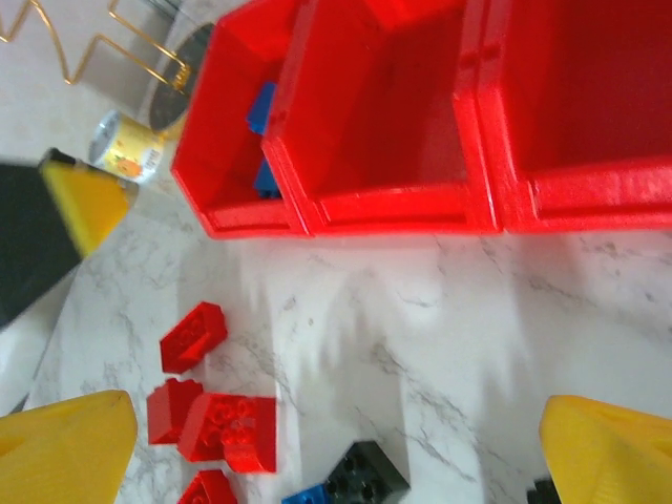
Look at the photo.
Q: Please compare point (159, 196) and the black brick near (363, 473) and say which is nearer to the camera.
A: The black brick near (363, 473).
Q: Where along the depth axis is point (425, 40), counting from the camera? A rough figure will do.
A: 29 centimetres.
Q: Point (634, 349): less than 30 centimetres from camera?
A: Yes.
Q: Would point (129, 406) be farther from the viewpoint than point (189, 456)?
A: No.
